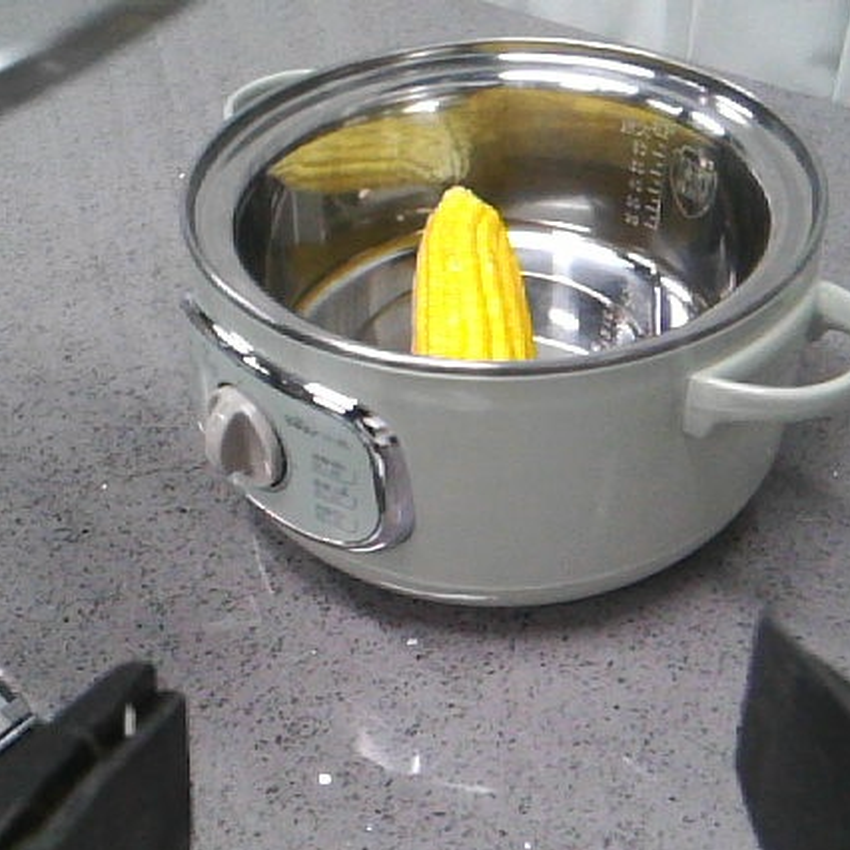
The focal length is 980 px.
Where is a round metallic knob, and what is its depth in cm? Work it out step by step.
Location: (242, 447)
Edge pixels: (210, 410), (281, 480)
Size in pixels = sqrt((281 - 210)^2 + (480 - 410)^2) = 100 px
True size ≈ 3.5 cm
Distance = focal length * true size / size in pixels = 980 * 3.5 / 100 = 34.3 cm
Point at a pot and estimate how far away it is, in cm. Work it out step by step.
Location: (553, 477)
Edge pixels: (195, 366), (818, 277)
Size in pixels = sqrt((818 - 195)^2 + (366 - 277)^2) = 629 px
True size ≈ 21.8 cm
Distance = focal length * true size / size in pixels = 980 * 21.8 / 629 = 34.0 cm
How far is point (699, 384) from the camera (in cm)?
30.5
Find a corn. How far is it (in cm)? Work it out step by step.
Location: (469, 288)
Edge pixels: (416, 273), (519, 273)
Size in pixels = 519 - 416 = 103 px
True size ≈ 4.3 cm
Distance = focal length * true size / size in pixels = 980 * 4.3 / 103 = 40.9 cm
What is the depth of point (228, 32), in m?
0.82
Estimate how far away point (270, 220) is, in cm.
40.8
